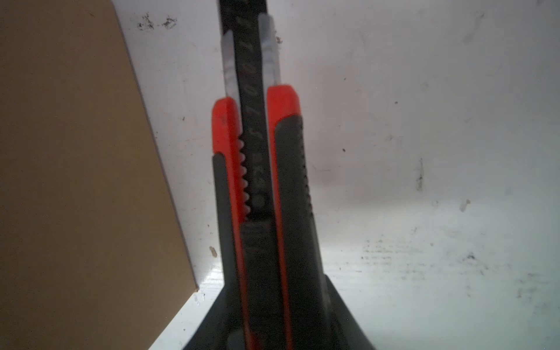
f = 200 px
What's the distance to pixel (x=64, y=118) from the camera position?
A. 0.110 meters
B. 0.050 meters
A
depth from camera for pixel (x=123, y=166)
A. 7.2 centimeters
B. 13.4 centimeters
B
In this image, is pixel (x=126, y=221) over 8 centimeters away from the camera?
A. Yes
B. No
A
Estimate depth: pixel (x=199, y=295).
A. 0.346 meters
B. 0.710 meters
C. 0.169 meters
C
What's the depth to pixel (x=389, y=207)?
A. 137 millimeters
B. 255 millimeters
A
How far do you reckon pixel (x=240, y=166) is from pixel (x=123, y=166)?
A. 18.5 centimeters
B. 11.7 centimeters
B
